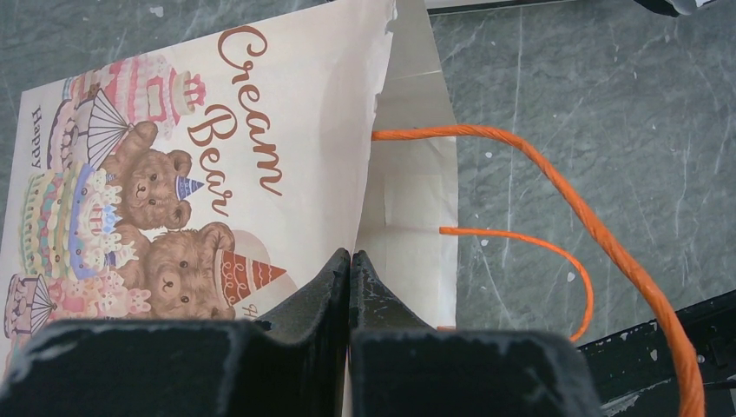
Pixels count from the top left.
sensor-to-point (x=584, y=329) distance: 39 cm.
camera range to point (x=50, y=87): 32 cm.
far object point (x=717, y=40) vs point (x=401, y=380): Point (x=717, y=40).
